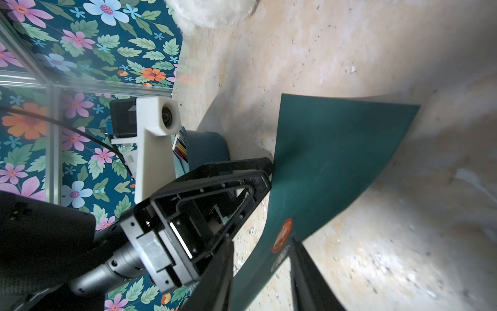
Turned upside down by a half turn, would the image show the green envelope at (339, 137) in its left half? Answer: Yes
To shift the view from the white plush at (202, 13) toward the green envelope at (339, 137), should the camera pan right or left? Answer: Right
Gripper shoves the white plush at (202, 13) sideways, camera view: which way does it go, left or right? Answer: Left
